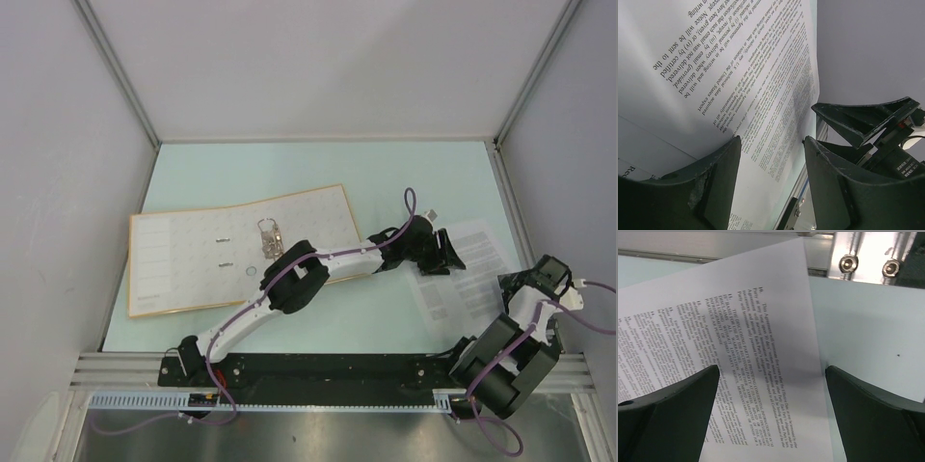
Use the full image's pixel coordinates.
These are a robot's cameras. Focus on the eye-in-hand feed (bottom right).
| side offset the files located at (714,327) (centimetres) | left 5.0 |
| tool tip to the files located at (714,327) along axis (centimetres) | 3.5 |
